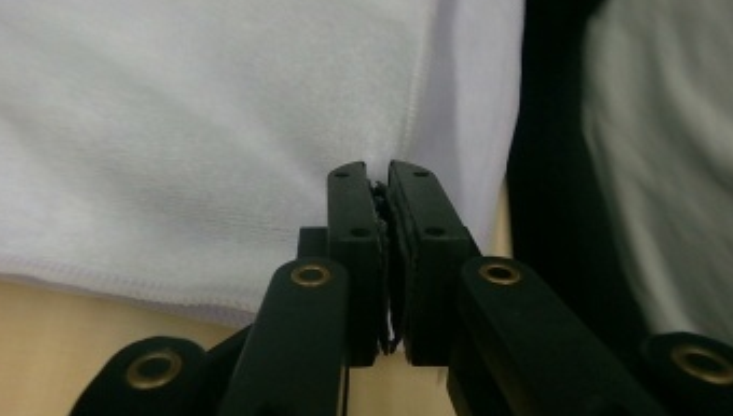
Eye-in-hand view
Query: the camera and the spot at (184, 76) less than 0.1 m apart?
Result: no
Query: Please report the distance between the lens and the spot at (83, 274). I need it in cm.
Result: approx. 13.2 cm
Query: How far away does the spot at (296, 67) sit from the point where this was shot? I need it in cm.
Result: approx. 16.3 cm
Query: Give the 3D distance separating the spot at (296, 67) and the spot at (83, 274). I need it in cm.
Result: approx. 9.5 cm
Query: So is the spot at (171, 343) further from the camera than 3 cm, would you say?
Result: yes
